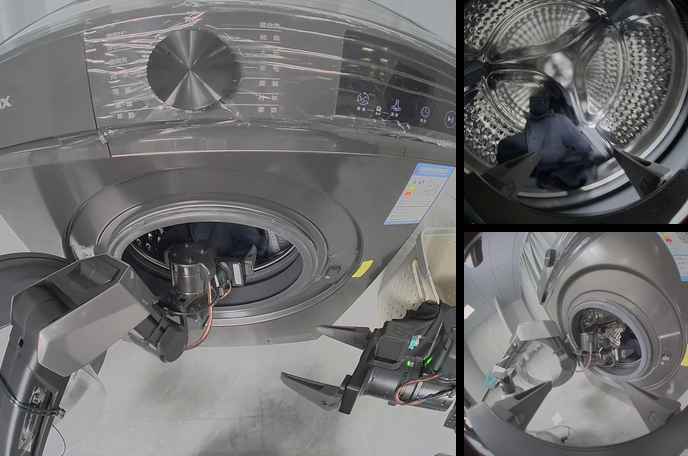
I want to know how far the open door at 539,369 is from the camera.

18.1 in

How much distance separates the camera from the spot at 612,289?

4.4 in

How far is the spot at 610,377 from me, looking through this camera?

12.0 in

Give the 3D distance separating the spot at 561,410 and the open door at 539,369.

17.6 in

What's the front-to-back distance from the spot at 637,326 to the spot at 567,294, relative to the camera?

4.1 in

Which is the closer of the two, the spot at 555,293 or the spot at 626,330?

The spot at 555,293

